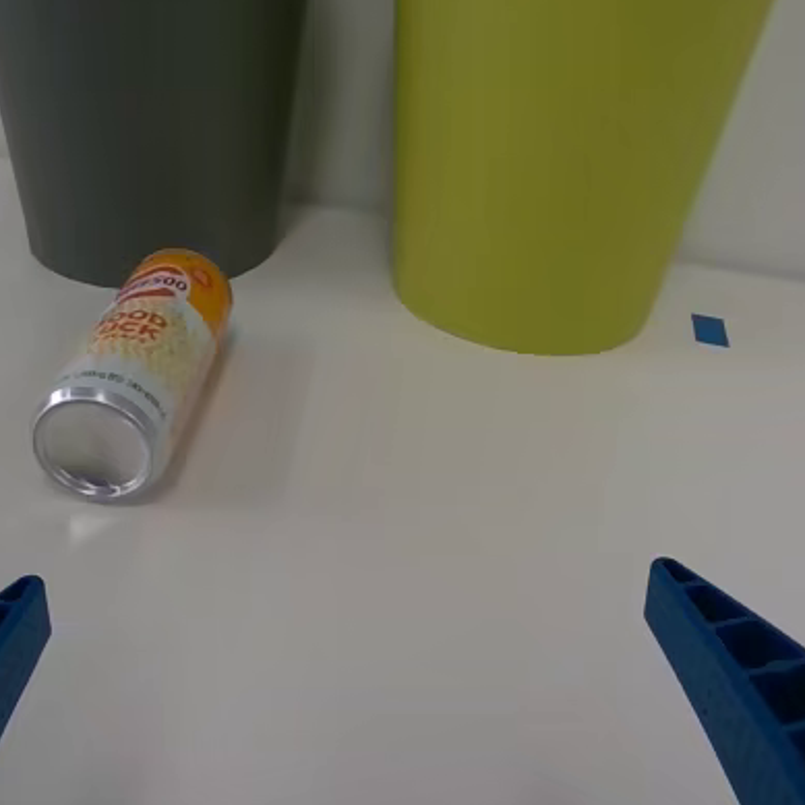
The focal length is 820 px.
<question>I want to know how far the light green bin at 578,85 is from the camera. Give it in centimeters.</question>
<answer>36 centimeters.</answer>
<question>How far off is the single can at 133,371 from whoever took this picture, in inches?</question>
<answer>12 inches.</answer>
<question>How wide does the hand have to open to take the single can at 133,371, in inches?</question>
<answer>2 inches.</answer>
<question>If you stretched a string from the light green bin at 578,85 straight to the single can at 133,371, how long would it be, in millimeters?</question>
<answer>227 millimeters.</answer>
